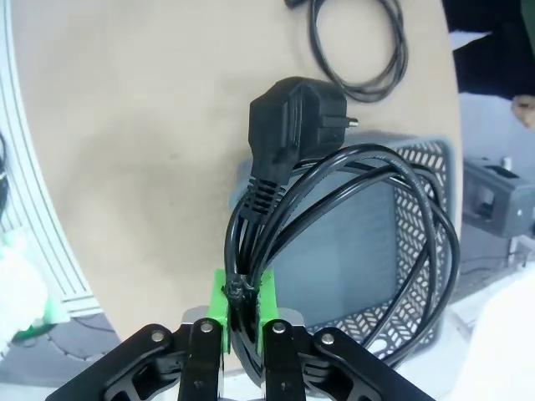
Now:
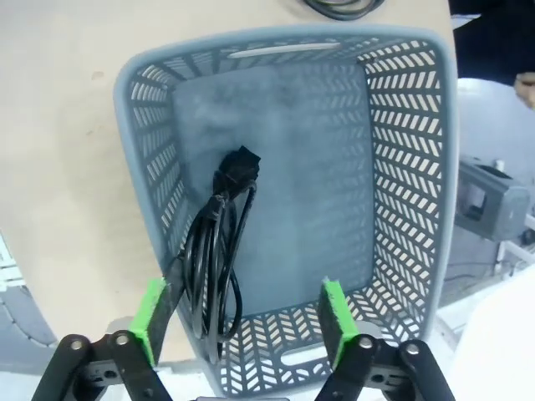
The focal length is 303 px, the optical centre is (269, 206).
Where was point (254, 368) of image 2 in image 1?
hidden
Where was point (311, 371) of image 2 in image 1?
hidden
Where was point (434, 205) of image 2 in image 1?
[440, 247]
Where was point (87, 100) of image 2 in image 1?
[167, 177]
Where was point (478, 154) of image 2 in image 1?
[486, 154]
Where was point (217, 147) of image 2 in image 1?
hidden
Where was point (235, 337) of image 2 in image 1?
hidden
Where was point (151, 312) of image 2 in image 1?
on the gripper
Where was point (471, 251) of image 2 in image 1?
[484, 246]
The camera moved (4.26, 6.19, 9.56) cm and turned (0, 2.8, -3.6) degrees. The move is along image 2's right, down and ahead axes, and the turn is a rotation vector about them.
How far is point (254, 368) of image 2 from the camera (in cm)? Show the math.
In image 1: hidden, so can't triangulate
Depth ≈ 29.0 cm
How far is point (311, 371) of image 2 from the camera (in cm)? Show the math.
In image 1: hidden, so can't triangulate
Depth ≈ 27.5 cm
